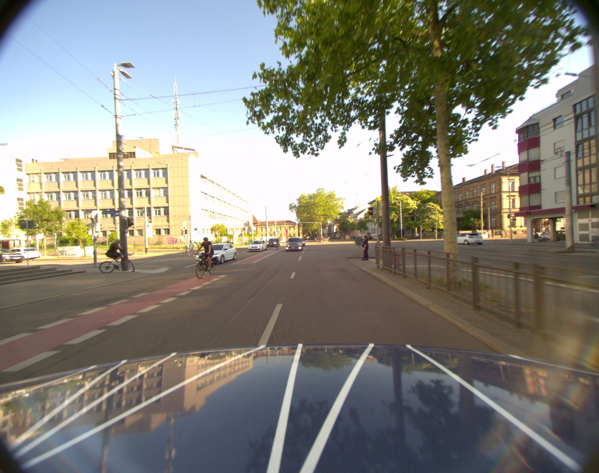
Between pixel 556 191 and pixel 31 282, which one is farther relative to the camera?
pixel 556 191

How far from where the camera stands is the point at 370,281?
8180 millimetres

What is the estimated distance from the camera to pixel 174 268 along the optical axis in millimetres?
14427

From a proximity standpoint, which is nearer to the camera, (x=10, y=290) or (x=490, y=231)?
(x=10, y=290)

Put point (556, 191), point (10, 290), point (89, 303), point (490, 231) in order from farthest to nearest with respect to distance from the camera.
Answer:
point (490, 231), point (556, 191), point (10, 290), point (89, 303)

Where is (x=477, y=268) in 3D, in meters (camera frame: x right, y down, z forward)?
(9.08, 1.54, 10.80)

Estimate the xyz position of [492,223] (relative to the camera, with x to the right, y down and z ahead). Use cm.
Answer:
(4843, -398, 5325)

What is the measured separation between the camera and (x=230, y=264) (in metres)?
14.9

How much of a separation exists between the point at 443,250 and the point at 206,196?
208ft

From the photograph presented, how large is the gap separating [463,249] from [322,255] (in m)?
16.4

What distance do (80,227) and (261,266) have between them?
52620mm

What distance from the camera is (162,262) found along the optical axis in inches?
698

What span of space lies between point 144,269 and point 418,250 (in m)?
26.4

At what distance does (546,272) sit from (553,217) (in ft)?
77.6

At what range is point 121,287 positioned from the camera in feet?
28.8

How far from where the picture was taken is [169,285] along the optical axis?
28.3ft

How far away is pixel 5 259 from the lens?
2045 centimetres

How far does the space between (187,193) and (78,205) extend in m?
27.0

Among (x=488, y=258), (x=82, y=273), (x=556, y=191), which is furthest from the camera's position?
(x=556, y=191)

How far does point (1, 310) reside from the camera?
19.7ft

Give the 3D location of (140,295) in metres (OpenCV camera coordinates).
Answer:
(-5.41, 1.92, 7.12)

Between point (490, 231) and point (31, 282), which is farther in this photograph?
point (490, 231)

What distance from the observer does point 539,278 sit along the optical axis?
816 cm
